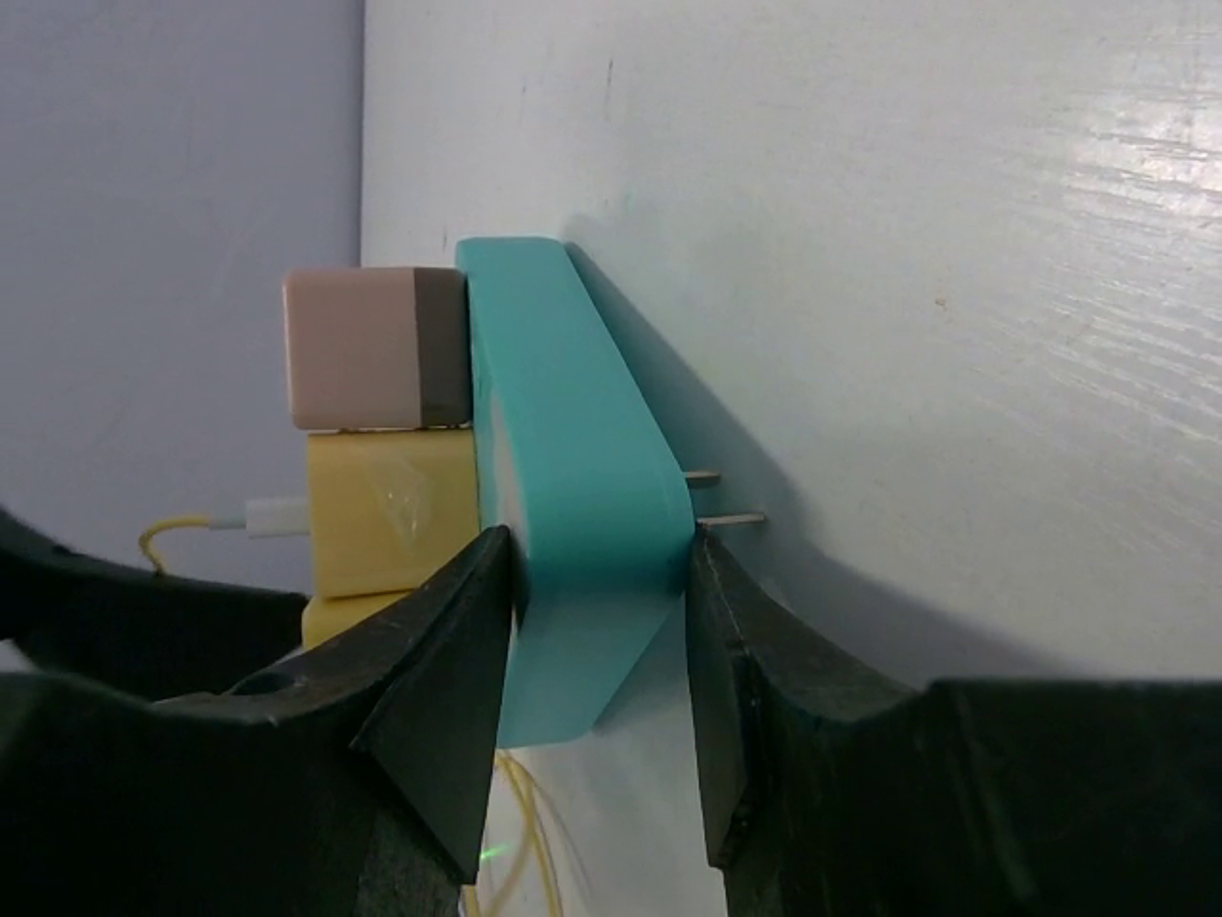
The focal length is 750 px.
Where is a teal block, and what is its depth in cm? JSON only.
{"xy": [579, 469], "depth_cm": 13.2}
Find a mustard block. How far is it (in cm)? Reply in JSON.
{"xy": [392, 495], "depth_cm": 18.5}
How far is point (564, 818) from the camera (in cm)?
25.3
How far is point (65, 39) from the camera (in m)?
0.43
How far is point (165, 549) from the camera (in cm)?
57.3
